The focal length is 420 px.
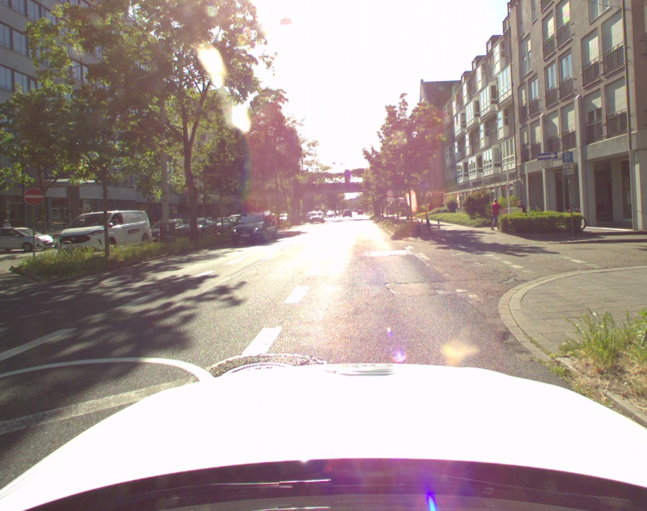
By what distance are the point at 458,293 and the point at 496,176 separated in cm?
3283

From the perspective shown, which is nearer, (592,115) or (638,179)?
(638,179)

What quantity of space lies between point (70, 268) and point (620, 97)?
71.2 ft

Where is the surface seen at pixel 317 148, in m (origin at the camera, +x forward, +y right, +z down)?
(65.72, -0.79, -17.20)

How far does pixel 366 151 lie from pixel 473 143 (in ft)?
66.2

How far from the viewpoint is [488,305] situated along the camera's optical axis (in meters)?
6.24

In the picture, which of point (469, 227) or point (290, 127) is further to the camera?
point (290, 127)

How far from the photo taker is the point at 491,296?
6745 mm

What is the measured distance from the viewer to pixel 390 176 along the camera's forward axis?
3002 centimetres

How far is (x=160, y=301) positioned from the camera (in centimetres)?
755

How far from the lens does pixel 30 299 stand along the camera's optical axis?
9.00 metres

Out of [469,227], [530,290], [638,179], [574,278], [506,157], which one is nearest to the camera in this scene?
[530,290]

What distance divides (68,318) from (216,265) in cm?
617

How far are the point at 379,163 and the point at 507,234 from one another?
12.4m

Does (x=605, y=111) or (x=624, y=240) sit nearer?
(x=624, y=240)

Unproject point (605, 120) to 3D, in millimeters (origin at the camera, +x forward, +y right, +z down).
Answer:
(17390, 12848, -6028)

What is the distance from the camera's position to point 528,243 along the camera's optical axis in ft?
50.9

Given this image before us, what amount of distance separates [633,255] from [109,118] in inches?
730

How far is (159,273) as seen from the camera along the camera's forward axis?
11949 millimetres

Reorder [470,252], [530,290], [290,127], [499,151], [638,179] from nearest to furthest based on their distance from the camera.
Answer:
[530,290] < [470,252] < [638,179] < [499,151] < [290,127]

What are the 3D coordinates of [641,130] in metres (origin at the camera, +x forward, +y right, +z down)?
(15.21, 12.76, -4.89)

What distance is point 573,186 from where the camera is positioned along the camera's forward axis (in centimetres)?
2348

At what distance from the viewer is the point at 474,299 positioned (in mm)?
6694
